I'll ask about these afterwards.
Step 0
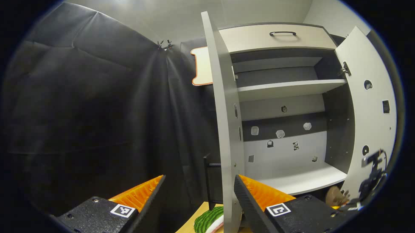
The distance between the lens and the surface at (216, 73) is 196 millimetres.
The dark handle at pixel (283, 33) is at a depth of 369 millimetres.
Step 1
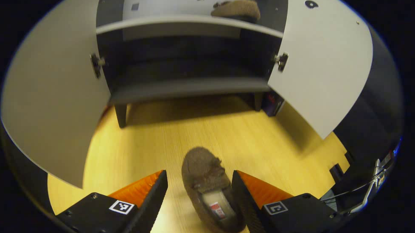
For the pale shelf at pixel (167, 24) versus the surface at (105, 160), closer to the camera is the surface at (105, 160).
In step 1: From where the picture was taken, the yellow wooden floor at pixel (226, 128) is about 397 millimetres away.
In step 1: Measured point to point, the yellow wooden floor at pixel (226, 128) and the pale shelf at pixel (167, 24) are 509 millimetres apart.
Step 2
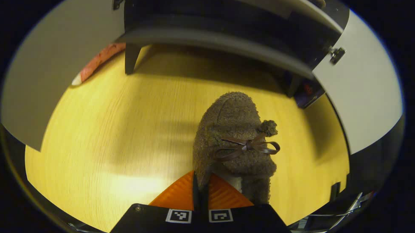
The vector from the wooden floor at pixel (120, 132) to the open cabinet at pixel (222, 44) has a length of 271 millimetres.
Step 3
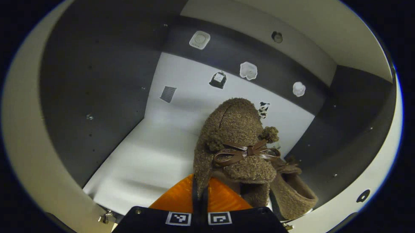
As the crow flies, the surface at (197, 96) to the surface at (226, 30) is 189 millimetres.
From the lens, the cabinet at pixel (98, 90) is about 113 millimetres away.
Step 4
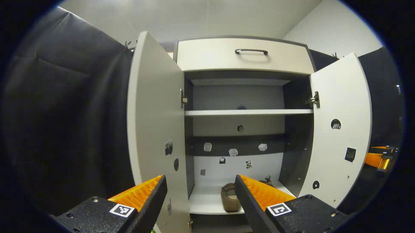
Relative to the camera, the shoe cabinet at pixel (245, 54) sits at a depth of 402 millimetres.
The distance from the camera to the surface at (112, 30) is 1345 millimetres.
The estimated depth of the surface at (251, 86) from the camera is 659 millimetres.
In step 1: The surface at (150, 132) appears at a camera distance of 354 millimetres.
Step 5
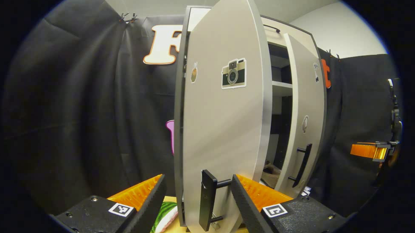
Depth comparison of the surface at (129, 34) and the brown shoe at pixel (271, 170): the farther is the surface at (129, 34).
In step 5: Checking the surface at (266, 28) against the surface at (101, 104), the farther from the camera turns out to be the surface at (101, 104).
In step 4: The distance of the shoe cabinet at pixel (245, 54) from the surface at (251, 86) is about 281 millimetres.
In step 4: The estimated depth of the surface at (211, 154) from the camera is 670 millimetres.
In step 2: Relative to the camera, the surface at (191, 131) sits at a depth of 248 millimetres.
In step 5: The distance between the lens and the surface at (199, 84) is 266 millimetres.
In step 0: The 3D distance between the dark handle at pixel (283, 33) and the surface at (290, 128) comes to 517 millimetres.
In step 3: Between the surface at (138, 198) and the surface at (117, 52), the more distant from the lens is the surface at (138, 198).
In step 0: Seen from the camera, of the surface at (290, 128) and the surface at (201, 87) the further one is the surface at (201, 87).
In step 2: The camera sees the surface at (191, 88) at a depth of 306 millimetres.
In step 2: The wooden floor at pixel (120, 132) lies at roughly 213 millimetres from the camera.
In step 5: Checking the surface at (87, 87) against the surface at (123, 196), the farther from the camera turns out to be the surface at (87, 87).
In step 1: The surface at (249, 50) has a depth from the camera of 481 millimetres.
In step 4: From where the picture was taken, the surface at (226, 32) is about 1869 millimetres away.
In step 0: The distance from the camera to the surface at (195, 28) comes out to 1678 millimetres.
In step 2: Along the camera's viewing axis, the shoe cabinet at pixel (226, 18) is 374 millimetres out.
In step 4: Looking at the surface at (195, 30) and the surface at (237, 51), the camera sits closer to the surface at (237, 51).
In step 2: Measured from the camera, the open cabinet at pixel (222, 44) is 226 millimetres away.
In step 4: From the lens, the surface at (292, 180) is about 482 millimetres away.
